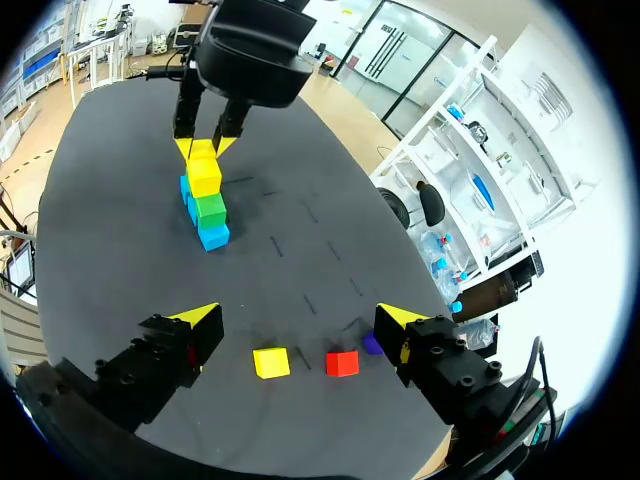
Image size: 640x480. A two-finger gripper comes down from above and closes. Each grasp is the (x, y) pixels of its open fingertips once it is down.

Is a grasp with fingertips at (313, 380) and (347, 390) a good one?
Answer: No

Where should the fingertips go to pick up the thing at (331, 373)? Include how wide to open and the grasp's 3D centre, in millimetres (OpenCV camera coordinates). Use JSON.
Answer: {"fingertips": [[323, 386], [348, 340]], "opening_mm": 73, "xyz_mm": [38, 165, 230]}

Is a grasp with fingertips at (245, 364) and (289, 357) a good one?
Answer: Yes

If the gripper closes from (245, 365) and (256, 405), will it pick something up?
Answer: No

